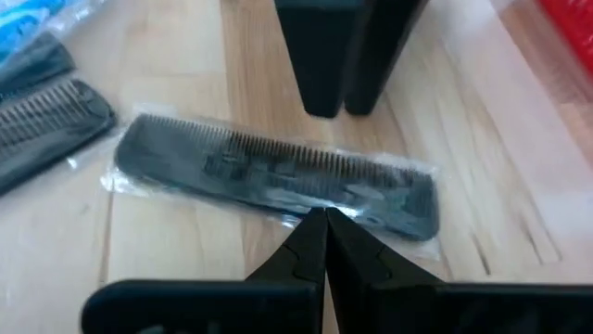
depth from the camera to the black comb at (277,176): 11.8 cm.
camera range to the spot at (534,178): 14.0 cm.
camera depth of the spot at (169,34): 14.0 cm.
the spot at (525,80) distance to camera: 16.9 cm.
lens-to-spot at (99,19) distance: 13.7 cm.
